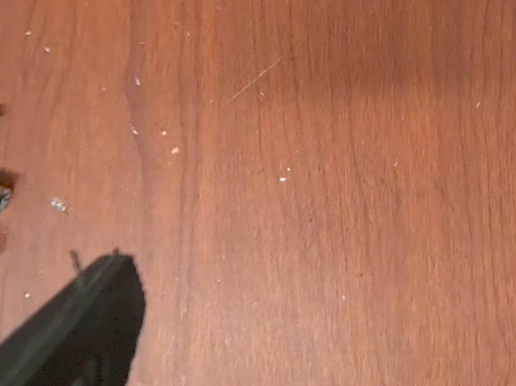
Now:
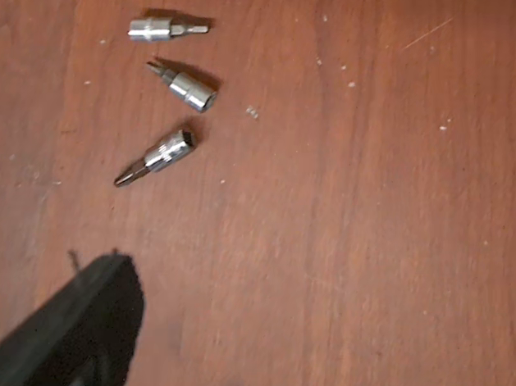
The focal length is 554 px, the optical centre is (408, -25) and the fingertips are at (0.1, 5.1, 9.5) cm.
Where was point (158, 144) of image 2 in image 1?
out of view
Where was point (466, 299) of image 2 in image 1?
[330, 367]
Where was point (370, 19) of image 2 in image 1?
[190, 74]
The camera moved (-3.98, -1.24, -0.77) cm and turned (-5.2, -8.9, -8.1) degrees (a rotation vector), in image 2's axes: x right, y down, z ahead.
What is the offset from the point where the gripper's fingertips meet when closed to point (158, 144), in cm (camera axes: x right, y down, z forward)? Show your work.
In image 1: out of view, so can't triangulate
Depth by eye ≈ 23.7 cm
Right of the camera ≈ -10.7 cm
Down from the camera ≈ 6.8 cm
From the fingertips = (right, down, depth) − fingertips = (-10.7, 6.8, 23.7) − (0.1, 5.1, 9.5) = (-10.8, 1.7, 14.2) cm
Between the fingers? no
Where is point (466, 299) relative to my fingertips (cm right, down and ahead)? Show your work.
In image 1: (330, 367)
Lens distortion: small
Without the rotation = (330, 367) rotated by (5.2, 8.9, 8.1) degrees = (371, 283)
Disparity in x = 371 − 466 = -95 px
Pixels from centre = 371 − 408 = -37 px
Depth = (focal length × move right − pixels from centre × move ahead) ÷ disparity = (554 × (-3.98) − (-37) × (-0.77)) ÷ (-95) = (-2204.92 − 28.49) ÷ (-95) = -2233.41 ÷ (-95) = 23.5 cm
Right of the camera ≈ 2.5 cm
Down from the camera ≈ 12.9 cm
From the fingertips = (right, down, depth) − fingertips = (2.5, 12.9, 23.5) − (0.1, 5.1, 9.5) = (2.4, 7.8, 14.0) cm
Between the fingers? no
